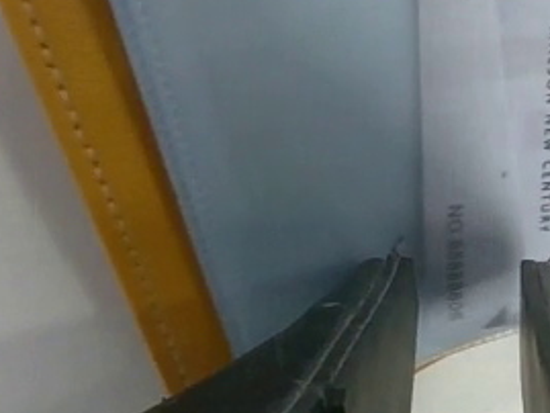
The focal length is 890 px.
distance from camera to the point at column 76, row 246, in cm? 13.5 cm
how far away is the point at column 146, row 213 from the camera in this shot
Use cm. 13.4 cm
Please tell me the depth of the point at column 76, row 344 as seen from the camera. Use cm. 14.2 cm
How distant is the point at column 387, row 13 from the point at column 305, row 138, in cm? 2.2 cm
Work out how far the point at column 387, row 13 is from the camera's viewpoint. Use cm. 13.0 cm
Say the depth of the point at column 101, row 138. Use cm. 12.8 cm
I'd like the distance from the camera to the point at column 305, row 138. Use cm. 13.6 cm
